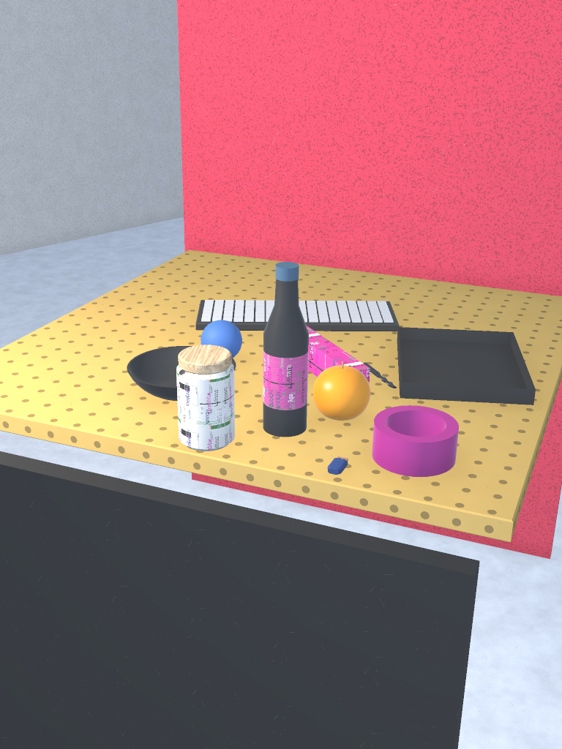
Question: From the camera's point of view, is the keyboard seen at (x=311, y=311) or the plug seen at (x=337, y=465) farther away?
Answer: keyboard

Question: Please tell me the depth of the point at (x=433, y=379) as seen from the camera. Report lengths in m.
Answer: 1.40

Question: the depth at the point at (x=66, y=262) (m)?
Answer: 4.12

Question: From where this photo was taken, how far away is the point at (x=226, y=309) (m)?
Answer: 1.65

